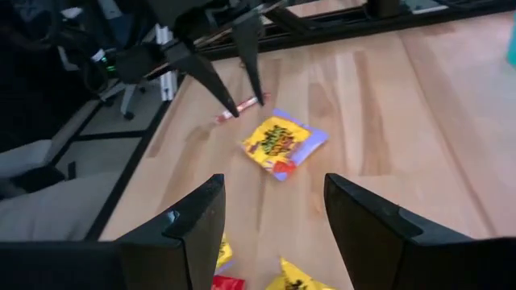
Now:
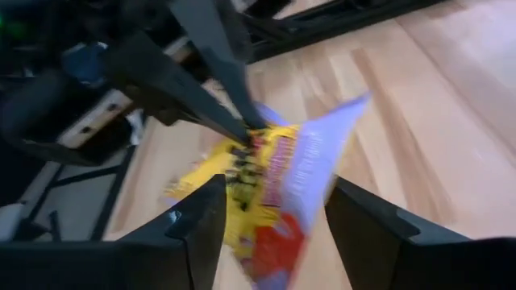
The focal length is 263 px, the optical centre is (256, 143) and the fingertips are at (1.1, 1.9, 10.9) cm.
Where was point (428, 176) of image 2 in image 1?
[383, 145]
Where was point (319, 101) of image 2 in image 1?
[320, 87]
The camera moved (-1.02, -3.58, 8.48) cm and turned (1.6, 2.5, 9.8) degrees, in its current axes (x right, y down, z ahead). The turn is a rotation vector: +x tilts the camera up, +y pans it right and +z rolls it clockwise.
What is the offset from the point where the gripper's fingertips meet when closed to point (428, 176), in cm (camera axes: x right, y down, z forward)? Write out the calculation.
Match in image 1: (383, 145)
Lens distortion: small
With the camera's turn undone = (383, 145) rotated by (-1.6, -2.5, -9.8) degrees = (368, 132)
Disparity in x = 368 - 428 = -60 px
Pixels from centre = 368 - 256 = 112 px
Depth = (focal length × move right - pixels from centre × move ahead) / disparity = (263 × (-1.02) - 112 × 8.48) / (-60) = (-268.26 - 949.76) / (-60) = -1218.02 / (-60) = 20.3 cm
Right of the camera = (x - centre x) × depth / focal length = (428 - 256) × 20.3 / 263 = 13.3 cm
Down from the camera = (y - centre y) × depth / focal length = (176 - 143) × 20.3 / 263 = 2.5 cm
Offset = (right, down, depth) - fingertips = (13.3, 2.5, 20.3) - (1.1, 1.9, 10.9) = (12.2, 0.6, 9.4) cm
Would the fingertips close on that exact spot? no
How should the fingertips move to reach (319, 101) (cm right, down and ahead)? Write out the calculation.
Match in image 1: (320, 87)
Lens distortion: small
With the camera's turn undone = (320, 87) rotated by (-1.6, -2.5, -9.8) degrees = (298, 86)
Disparity in x = 298 - 319 = -21 px
Pixels from centre = 298 - 256 = 42 px
Depth = (focal length × move right - pixels from centre × move ahead) / disparity = (263 × (-1.02) - 42 × 8.48) / (-21) = (-268.26 - 356.16) / (-21) = -624.42 / (-21) = 29.7 cm
Right of the camera = (x - centre x) × depth / focal length = (319 - 256) × 29.7 / 263 = 7.1 cm
Down from the camera = (y - centre y) × depth / focal length = (101 - 143) × 29.7 / 263 = -4.7 cm
Offset = (right, down, depth) - fingertips = (7.1, -4.7, 29.7) - (1.1, 1.9, 10.9) = (6.0, -6.6, 18.8) cm
Would the fingertips close on that exact spot? no
